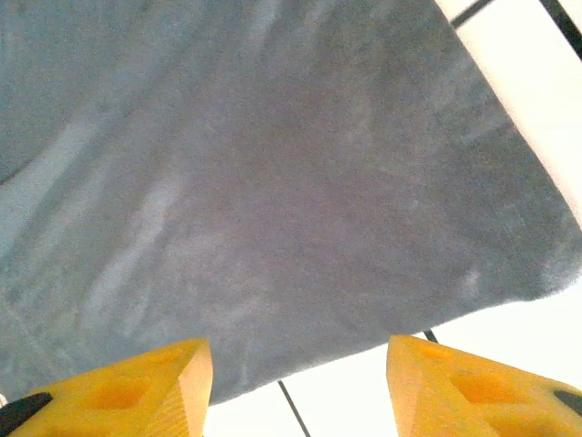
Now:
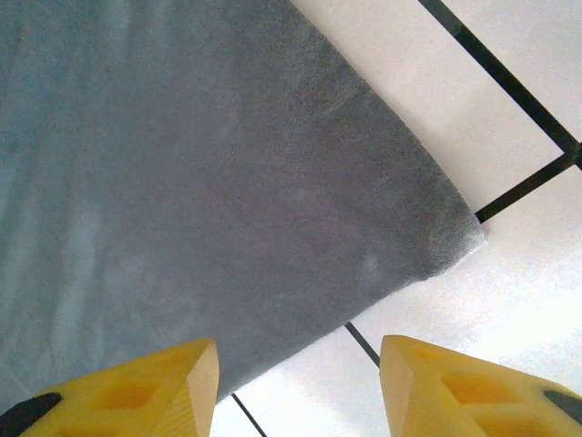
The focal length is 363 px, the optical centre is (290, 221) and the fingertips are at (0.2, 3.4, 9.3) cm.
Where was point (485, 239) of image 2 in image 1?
out of view
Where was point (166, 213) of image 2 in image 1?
[260, 198]
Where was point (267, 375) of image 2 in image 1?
[331, 364]
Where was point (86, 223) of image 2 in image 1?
[165, 192]
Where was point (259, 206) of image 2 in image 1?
[367, 208]
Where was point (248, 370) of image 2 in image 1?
[311, 358]
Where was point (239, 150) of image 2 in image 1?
[360, 154]
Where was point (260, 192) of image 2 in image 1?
[372, 196]
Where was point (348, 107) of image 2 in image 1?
[487, 138]
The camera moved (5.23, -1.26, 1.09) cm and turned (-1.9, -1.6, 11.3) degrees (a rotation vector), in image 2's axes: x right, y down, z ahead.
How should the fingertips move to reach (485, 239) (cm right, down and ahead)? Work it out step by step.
Same point in image 1: out of view, so can't triangulate
Depth by eye ≈ 11.6 cm
Right of the camera = (x − centre x) × depth / focal length = (485 − 290) × 11.6 / 363 = 6.2 cm
Down from the camera = (y − centre y) × depth / focal length = (239 − 221) × 11.6 / 363 = 0.6 cm
From the fingertips = (right, down, depth) − fingertips = (6.2, 0.6, 11.6) − (0.2, 3.4, 9.3) = (6.0, -2.8, 2.3) cm
Would closing now pinch that exact spot? no
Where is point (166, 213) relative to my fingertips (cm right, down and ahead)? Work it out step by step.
Same point in image 1: (260, 198)
Lens distortion: small
Corrected for the turn = (260, 198) rotated by (1.9, 1.6, -11.3) degrees = (265, 191)
Shift in x = 265 − 166 = 99 px
Pixels from centre = 265 − 290 = -25 px
Depth = (focal length × move right − pixels from centre × move ahead) / shift = (363 × 5.23 − (-25) × 1.09) / 99 = (1898.49 − (-27.25)) / 99 = 1925.74 / 99 = 19.5 cm
Right of the camera = (x − centre x) × depth / focal length = (166 − 290) × 19.5 / 363 = -6.7 cm
Down from the camera = (y − centre y) × depth / focal length = (213 − 221) × 19.5 / 363 = -0.4 cm
From the fingertips = (right, down, depth) − fingertips = (-6.7, -0.4, 19.5) − (0.2, 3.4, 9.3) = (-6.9, -3.8, 10.2) cm
Would closing now pinch that exact spot? no
